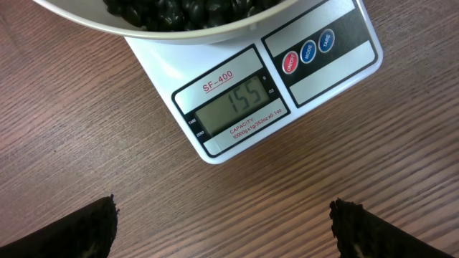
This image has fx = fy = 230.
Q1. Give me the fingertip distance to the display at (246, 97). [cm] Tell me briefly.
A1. It measures 9.0 centimetres.

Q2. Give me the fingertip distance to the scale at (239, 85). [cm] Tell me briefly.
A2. It measures 9.3 centimetres.

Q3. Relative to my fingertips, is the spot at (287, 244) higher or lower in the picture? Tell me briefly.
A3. The spot at (287, 244) is lower in the picture.

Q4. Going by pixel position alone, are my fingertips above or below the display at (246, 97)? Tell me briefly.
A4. The fingertips appear below the display at (246, 97) in the frame.

